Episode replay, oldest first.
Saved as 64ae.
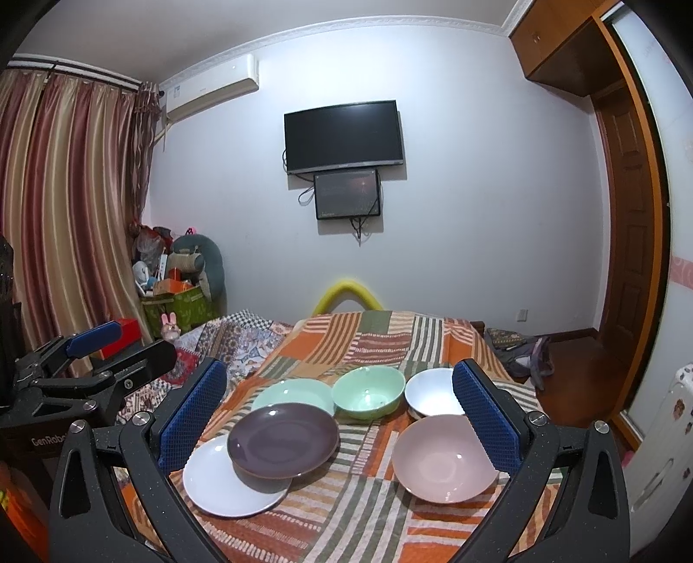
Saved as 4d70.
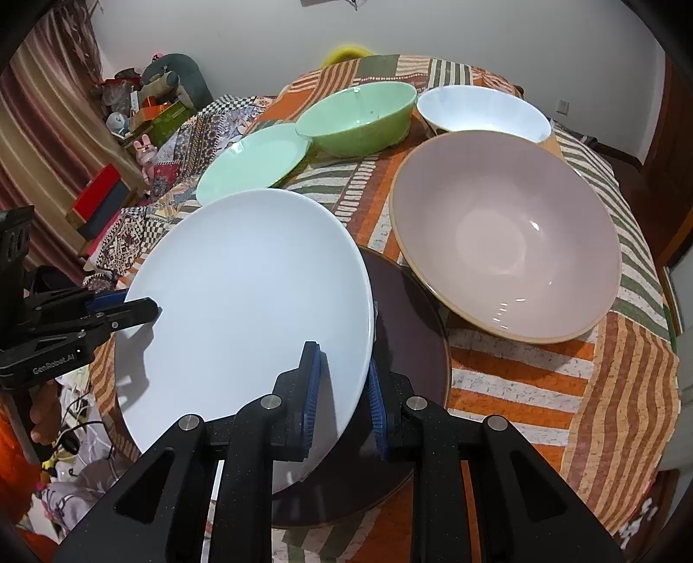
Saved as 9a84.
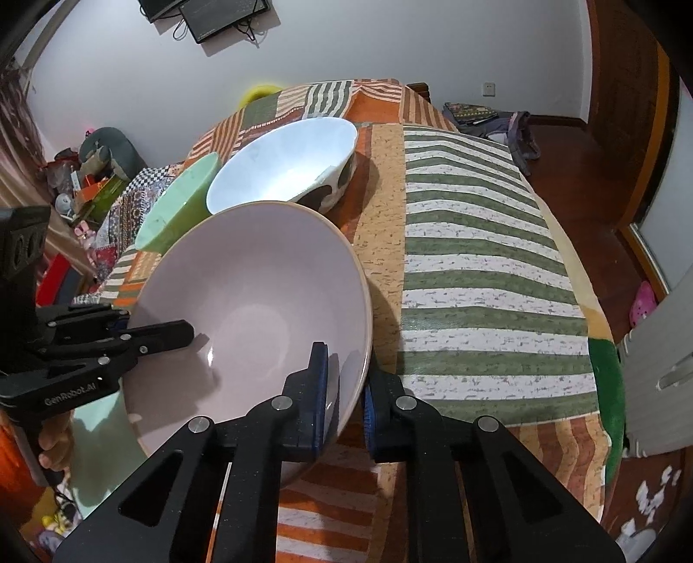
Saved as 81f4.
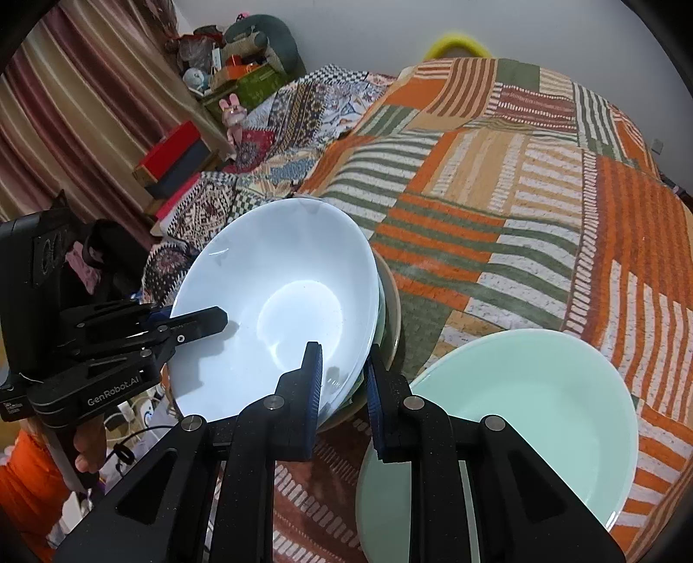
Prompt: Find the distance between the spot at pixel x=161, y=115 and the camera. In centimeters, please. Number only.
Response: 108

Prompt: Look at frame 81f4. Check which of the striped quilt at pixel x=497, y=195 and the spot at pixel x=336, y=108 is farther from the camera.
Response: spot at pixel x=336, y=108

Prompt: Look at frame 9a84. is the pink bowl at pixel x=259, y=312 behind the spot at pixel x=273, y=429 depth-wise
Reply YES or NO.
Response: YES

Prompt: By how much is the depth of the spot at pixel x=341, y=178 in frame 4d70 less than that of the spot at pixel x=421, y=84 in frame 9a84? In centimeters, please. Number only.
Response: 38

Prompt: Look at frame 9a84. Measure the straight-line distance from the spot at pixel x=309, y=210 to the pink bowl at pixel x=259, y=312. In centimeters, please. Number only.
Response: 8

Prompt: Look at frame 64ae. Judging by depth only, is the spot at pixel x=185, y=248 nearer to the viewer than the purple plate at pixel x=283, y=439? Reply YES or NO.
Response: NO

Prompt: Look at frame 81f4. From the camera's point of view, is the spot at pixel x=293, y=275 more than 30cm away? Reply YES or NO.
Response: NO

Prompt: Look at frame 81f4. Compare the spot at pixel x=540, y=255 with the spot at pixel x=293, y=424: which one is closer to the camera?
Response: spot at pixel x=293, y=424

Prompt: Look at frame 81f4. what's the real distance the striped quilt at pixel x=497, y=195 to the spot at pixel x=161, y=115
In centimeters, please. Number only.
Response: 176

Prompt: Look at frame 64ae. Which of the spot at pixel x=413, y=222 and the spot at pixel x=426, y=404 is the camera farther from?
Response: spot at pixel x=413, y=222

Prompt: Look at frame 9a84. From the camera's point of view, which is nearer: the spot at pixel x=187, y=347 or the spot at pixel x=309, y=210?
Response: spot at pixel x=309, y=210

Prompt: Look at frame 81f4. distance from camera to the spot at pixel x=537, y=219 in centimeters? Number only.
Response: 19

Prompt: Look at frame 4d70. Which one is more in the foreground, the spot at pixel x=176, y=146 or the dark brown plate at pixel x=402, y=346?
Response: dark brown plate at pixel x=402, y=346

